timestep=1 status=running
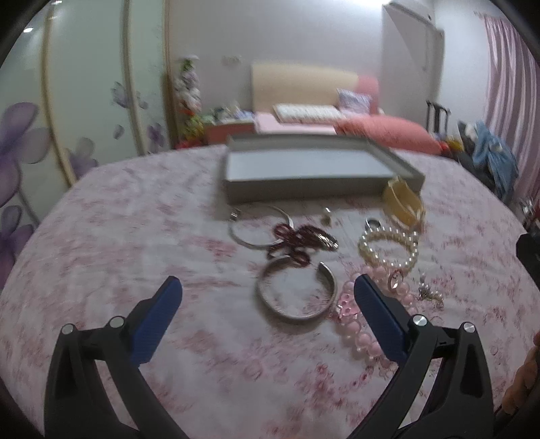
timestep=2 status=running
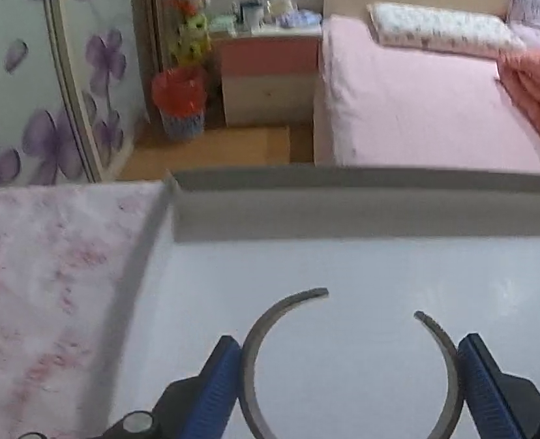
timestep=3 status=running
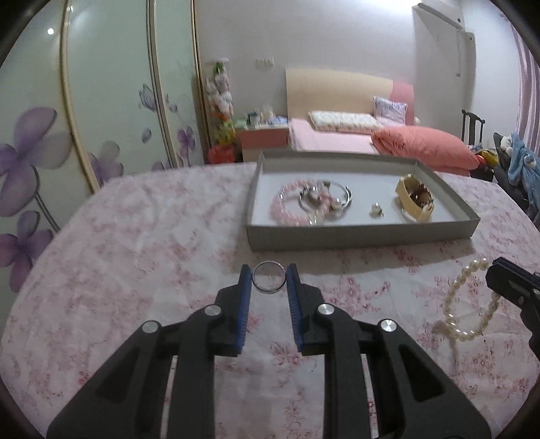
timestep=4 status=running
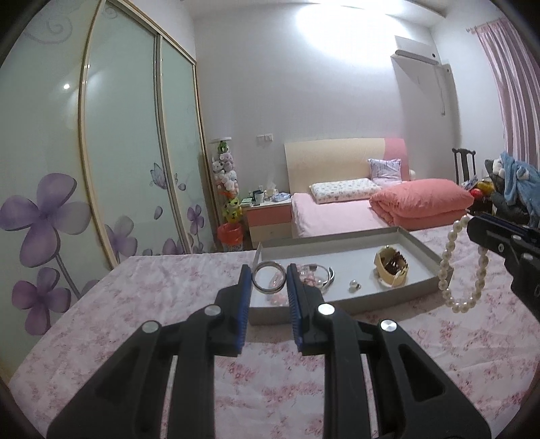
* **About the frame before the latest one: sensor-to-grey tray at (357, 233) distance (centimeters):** 19.3
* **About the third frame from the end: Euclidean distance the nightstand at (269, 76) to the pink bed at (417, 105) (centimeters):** 85.1
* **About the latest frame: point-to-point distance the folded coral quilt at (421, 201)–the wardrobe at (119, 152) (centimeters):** 177.3
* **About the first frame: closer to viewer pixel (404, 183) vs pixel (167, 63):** pixel (404, 183)
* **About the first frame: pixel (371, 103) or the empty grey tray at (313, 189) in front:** empty grey tray at (313, 189)
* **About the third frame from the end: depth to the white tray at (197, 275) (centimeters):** 20.6
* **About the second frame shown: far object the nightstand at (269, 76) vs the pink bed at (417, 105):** nightstand
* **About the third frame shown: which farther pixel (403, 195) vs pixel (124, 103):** pixel (124, 103)
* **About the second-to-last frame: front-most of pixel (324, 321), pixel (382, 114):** pixel (324, 321)
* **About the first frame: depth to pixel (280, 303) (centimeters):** 15.7
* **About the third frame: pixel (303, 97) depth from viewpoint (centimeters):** 178.2
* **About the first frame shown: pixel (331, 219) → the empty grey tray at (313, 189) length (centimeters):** 4.9
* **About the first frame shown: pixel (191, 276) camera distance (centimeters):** 17.5
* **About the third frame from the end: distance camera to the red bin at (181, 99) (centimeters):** 169.9
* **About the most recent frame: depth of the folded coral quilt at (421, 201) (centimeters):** 100.1
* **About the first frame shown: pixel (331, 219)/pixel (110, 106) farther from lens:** pixel (110, 106)
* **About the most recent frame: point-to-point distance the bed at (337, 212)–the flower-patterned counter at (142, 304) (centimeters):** 144.7
